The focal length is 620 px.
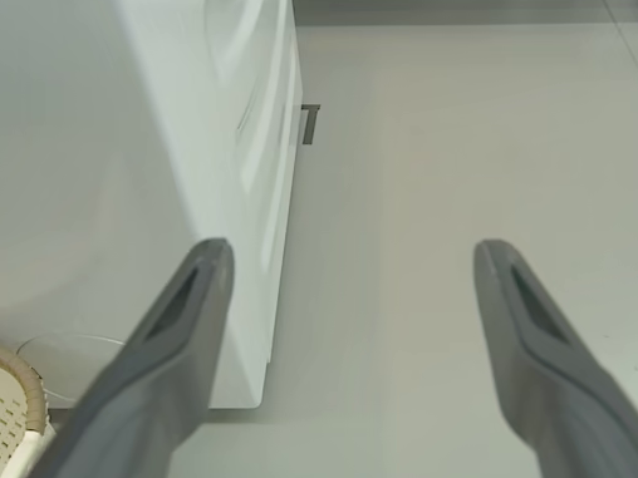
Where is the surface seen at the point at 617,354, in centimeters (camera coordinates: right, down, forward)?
(25.6, 10.0, 52.2)

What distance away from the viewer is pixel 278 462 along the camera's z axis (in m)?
0.48

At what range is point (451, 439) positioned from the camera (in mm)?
482

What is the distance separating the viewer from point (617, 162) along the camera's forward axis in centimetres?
70.0

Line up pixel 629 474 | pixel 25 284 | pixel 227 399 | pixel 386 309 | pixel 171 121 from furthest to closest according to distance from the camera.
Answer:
pixel 386 309 → pixel 227 399 → pixel 25 284 → pixel 171 121 → pixel 629 474

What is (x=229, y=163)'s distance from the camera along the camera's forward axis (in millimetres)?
401

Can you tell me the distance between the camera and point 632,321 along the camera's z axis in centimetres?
54.4

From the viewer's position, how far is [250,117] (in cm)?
47.7

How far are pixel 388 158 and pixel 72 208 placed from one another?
0.47 m

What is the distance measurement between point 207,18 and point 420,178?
38.6 centimetres

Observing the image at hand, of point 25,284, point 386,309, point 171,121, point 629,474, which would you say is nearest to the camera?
point 629,474

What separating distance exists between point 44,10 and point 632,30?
35.42 inches

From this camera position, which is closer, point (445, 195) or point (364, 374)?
point (364, 374)

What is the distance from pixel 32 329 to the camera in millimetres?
406

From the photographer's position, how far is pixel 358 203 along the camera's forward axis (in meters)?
0.69

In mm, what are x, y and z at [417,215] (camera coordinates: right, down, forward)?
(106, -26, 666)

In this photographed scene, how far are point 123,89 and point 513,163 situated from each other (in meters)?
0.54

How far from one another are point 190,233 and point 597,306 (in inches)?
15.75

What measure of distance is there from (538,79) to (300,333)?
508mm

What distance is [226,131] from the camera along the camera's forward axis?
0.40 m

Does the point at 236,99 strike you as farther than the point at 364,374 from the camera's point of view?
No

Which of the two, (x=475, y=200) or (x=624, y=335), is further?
(x=475, y=200)

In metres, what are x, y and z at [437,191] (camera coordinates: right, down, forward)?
(0.132, -0.054, 0.690)
